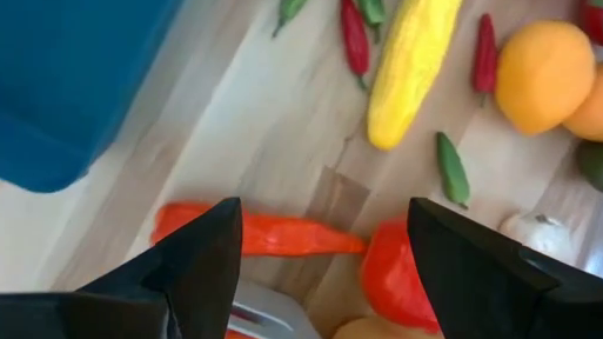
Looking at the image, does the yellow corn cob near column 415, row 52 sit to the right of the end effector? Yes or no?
Yes.
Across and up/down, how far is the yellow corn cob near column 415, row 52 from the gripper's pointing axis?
Right 6.8 centimetres, up 3.2 centimetres.
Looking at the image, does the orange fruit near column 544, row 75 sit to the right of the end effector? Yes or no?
Yes.
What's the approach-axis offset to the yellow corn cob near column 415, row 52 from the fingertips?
15.0 centimetres.
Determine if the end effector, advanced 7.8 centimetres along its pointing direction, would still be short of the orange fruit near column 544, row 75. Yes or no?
Yes.
